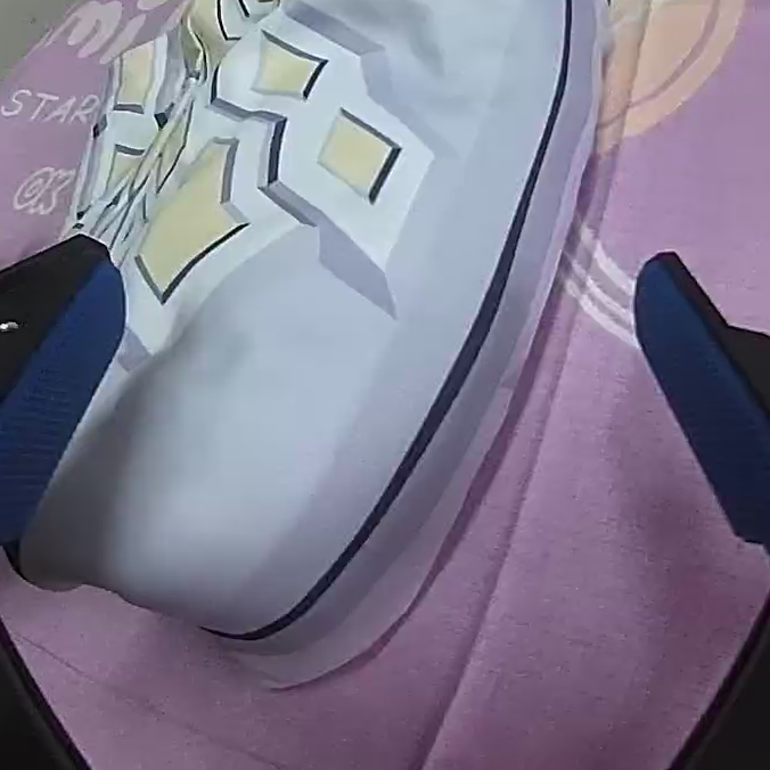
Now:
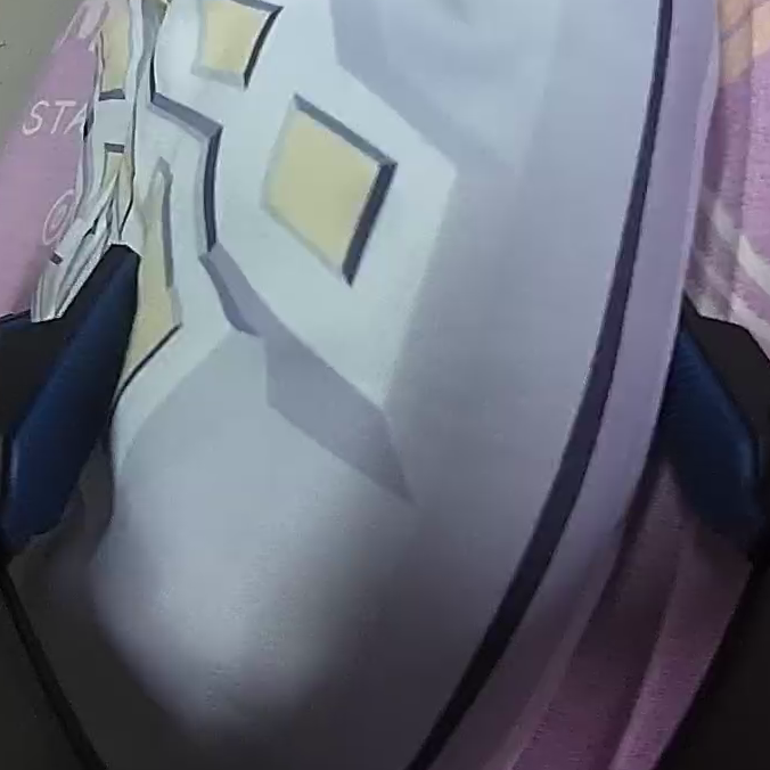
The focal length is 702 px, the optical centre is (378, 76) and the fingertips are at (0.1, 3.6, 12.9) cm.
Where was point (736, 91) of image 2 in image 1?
[605, 158]
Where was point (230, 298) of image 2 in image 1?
[292, 207]
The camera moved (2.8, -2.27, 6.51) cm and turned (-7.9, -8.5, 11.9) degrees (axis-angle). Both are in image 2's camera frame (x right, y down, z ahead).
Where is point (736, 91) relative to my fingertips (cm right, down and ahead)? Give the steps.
In image 1: (605, 158)
Lens distortion: large, but it has little effect on this depth
Without the rotation = (605, 158) rotated by (7.9, 8.5, -11.9) degrees = (728, 1)
Shift in y = 1 - 91 = -90 px
Pixels from centre = 1 - 76 = -75 px
Depth = (focal length * move down - pixels from centre * move ahead) / shift = (702 * (-2.27) - (-75) * 6.51) / (-90) = (-1593.54 - (-488.25)) / (-90) = -1105.29 / (-90) = 12.3 cm
Right of the camera ≈ 7.0 cm
Down from the camera ≈ 0.3 cm
From the fingertips = (right, down, depth) - fingertips = (7.0, 0.3, 12.3) - (0.1, 3.6, 12.9) = (6.9, -3.3, -0.6) cm
If I closed now, would that point be between the fingertips? no
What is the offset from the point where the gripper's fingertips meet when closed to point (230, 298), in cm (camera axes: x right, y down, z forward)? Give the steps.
In image 1: (292, 207)
Lens distortion: small
Without the rotation = (292, 207) rotated by (7.9, 8.5, -11.9) degrees = (415, 113)
Shift in x = 415 - 230 = 185 px
Pixels from centre = 415 - 378 = 37 px
Depth = (focal length * move right - pixels from centre * move ahead) / shift = (702 * 2.8 - 37 * 6.51) / 185 = (1965.6 - 240.87) / 185 = 1724.73 / 185 = 9.3 cm
Right of the camera ≈ -2.1 cm
Down from the camera ≈ 3.1 cm
From the fingertips = (right, down, depth) - fingertips = (-2.1, 3.1, 9.3) - (0.1, 3.6, 12.9) = (-2.2, -0.5, -3.6) cm
If I closed now, would that point be between the fingertips? maybe
